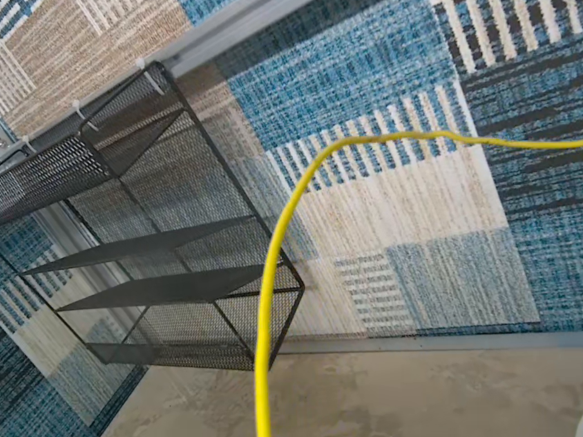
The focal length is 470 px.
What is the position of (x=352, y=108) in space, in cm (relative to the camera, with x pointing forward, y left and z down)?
(45.9, -5.8, -10.0)

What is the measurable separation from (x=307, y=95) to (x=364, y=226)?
0.498 feet

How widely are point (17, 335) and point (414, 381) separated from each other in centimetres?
58.0

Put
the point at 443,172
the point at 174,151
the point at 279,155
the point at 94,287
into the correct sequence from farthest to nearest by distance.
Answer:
the point at 94,287
the point at 174,151
the point at 279,155
the point at 443,172

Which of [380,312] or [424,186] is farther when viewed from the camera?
[380,312]

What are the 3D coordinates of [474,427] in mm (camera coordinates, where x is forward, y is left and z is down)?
(427, -162, 174)

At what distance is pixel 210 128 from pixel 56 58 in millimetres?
217

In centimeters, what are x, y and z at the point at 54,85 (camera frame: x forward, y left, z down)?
(59.2, 31.0, -16.3)

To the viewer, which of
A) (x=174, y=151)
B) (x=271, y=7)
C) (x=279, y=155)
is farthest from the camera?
(x=174, y=151)

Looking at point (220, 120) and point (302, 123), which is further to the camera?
point (220, 120)

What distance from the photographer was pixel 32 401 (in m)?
0.689

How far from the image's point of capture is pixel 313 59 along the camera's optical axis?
444 mm

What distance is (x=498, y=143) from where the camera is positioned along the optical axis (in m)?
0.418

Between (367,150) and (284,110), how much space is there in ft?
0.307

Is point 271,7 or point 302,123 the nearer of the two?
point 271,7

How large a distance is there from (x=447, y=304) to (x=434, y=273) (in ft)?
0.135

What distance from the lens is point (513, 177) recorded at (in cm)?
43.3

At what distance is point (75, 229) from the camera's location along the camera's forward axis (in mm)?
715

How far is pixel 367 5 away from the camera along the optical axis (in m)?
0.399

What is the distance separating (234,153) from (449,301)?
0.951 ft

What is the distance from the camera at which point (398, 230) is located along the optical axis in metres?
0.513

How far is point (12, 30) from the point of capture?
567 millimetres

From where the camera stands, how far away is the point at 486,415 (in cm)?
43.1
